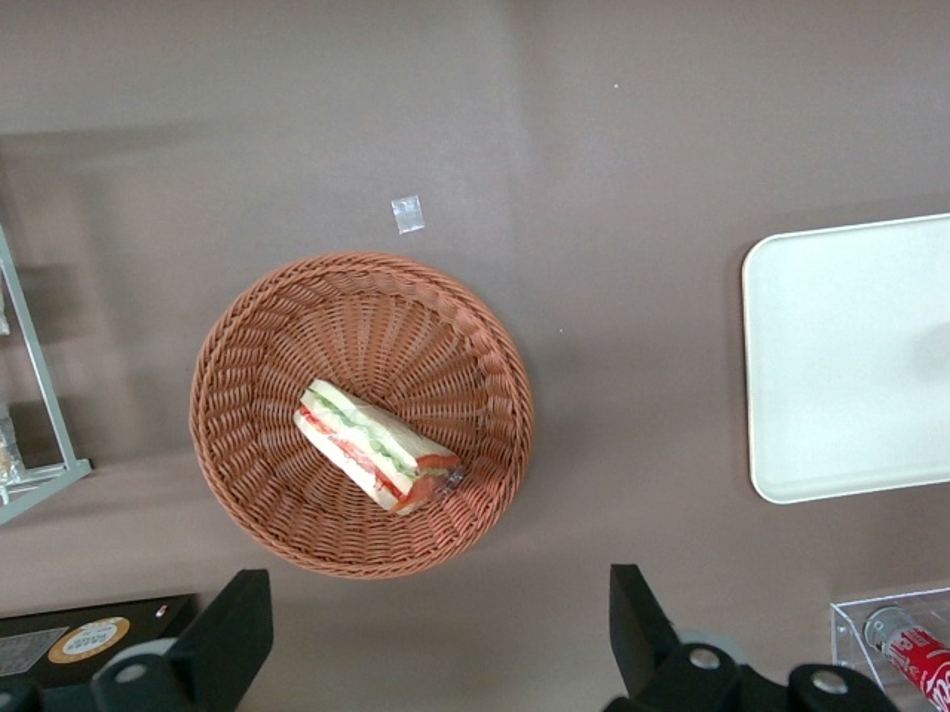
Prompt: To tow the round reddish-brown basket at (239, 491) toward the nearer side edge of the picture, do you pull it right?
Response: no

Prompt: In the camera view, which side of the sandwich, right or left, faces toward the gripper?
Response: right

